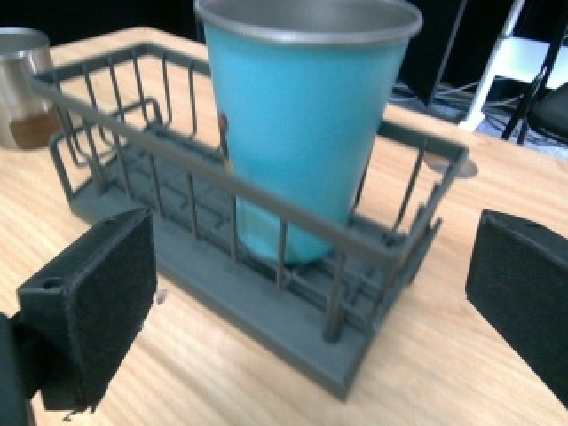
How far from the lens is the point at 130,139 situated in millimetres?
189

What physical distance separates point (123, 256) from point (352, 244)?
0.084m

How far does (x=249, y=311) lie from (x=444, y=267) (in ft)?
0.462

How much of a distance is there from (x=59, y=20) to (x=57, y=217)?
122.2 cm

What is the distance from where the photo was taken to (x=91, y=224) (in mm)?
270

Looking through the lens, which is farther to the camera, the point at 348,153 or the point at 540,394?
the point at 540,394

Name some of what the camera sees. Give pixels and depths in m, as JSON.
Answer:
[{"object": "rack", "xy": [190, 167], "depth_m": 0.168}]

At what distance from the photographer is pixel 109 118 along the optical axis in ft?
0.625

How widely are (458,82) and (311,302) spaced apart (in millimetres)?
1996

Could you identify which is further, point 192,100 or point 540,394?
point 192,100

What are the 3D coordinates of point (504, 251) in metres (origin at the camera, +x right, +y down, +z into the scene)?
(0.044, 0.008, 0.078)

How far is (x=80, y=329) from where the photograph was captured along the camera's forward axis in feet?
0.200

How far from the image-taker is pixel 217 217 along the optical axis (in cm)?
24.9

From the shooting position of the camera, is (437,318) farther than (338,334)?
Yes

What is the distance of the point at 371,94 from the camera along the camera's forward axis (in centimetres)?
14.0

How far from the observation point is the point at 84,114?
0.200 metres

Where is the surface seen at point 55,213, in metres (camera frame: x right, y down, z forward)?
(-0.170, 0.001, 0.282)

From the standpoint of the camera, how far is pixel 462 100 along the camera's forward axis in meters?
1.870
